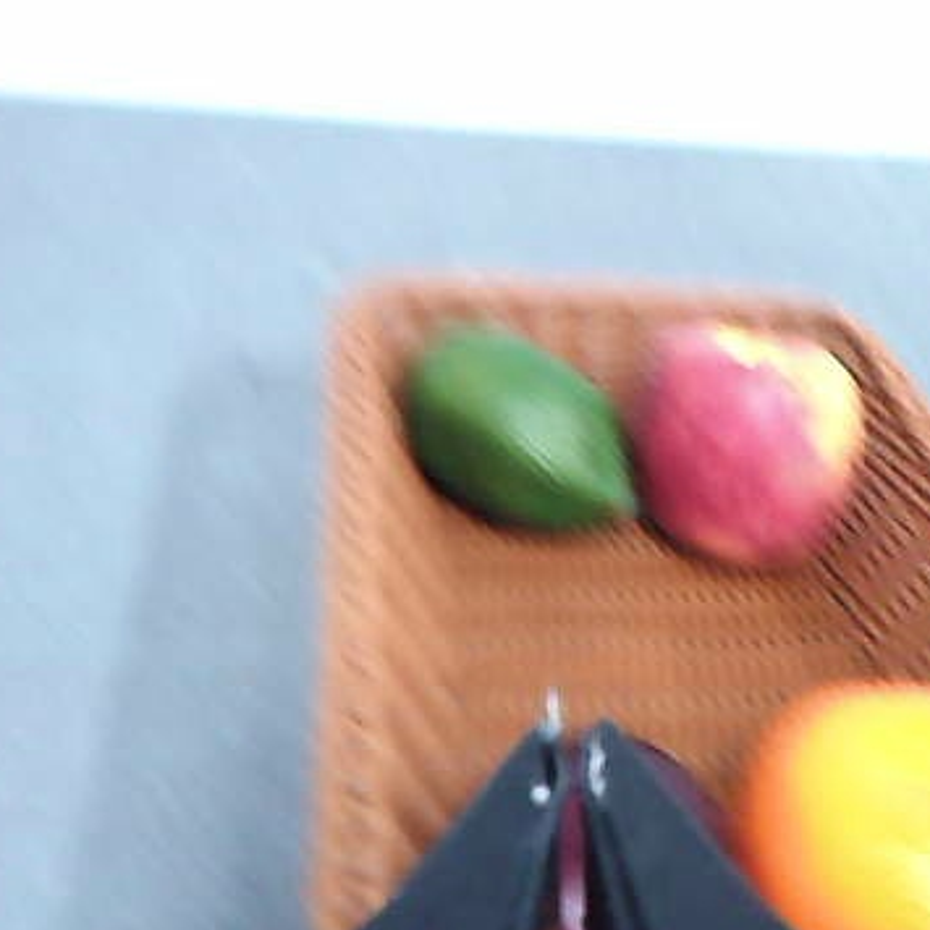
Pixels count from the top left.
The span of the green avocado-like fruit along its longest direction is 0.083 m.
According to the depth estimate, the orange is 0.247 m from the camera.
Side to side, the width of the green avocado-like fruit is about 0.054 m.
